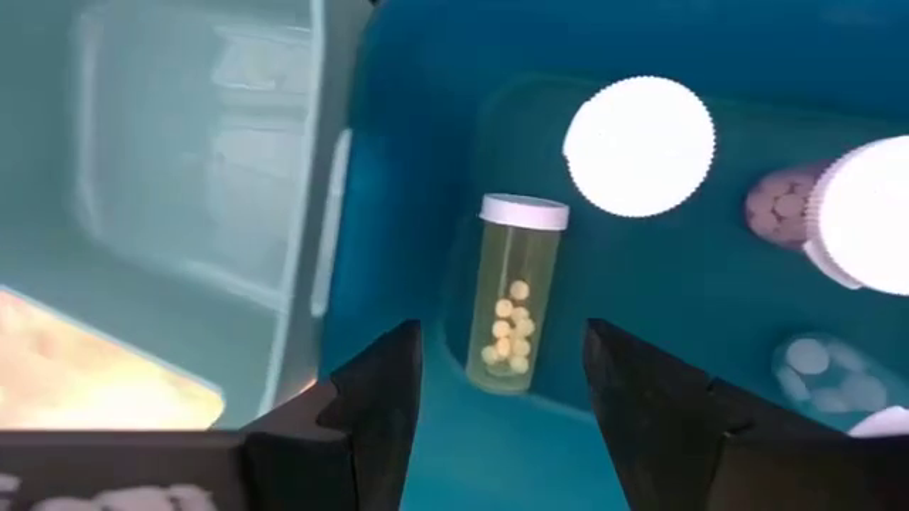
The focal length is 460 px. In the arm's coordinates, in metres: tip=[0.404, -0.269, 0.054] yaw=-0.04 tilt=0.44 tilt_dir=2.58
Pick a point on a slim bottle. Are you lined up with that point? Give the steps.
Slim bottle: pixel (512, 290)
Where the gripper would land: (537, 300)
Error right in the picture ≈ -0.007 m
Error up in the picture ≈ 0.003 m
Picture right, in the arm's axes = (cos(yaw), sin(yaw)) = (cos(-0.04), sin(-0.04)) = (0.999, -0.040)
Picture up, in the arm's axes = (-sin(yaw), cos(yaw)) = (0.040, 0.999)
Move = error right · picture right + error up · picture up = -0.007 · (0.999, -0.040) + 0.003 · (0.040, 0.999) = (-0.007, 0.003) m
Goal = tip + move = (0.404, -0.269) + (-0.007, 0.003) = (0.397, -0.266) m
Length of the move = √((-0.007)² + 0.003²) = 0.008 m
Lined up (within 0.02 m)? 0.008 < 0.02, so yes
